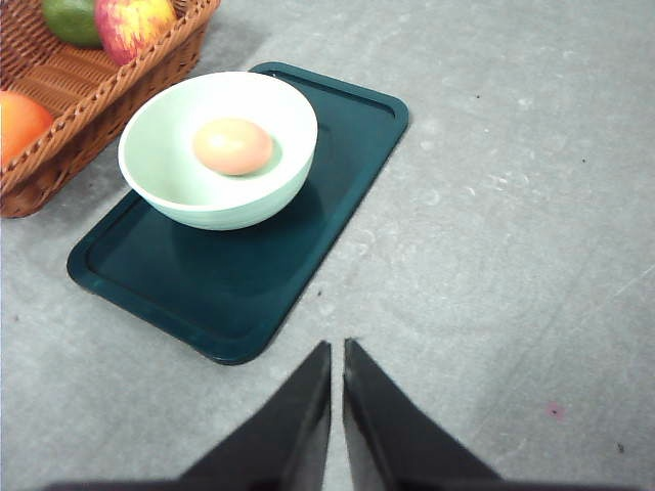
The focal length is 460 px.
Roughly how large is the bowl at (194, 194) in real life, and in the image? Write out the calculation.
Actual size ≈ 12.8 cm
Opposite edges: (119, 150), (313, 150)
Size in the image = 313 − 119 = 194 px
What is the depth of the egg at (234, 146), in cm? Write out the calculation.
Actual size ≈ 5.9 cm
Opposite edges: (192, 146), (272, 146)
Size in the image = 272 − 192 = 80 px
Distance = focal length × actual size / size in the image = 460 × 5.9 / 80 = 33.9 cm
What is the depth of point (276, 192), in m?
0.29
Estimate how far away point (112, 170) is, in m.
0.39
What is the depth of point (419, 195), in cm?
35.8
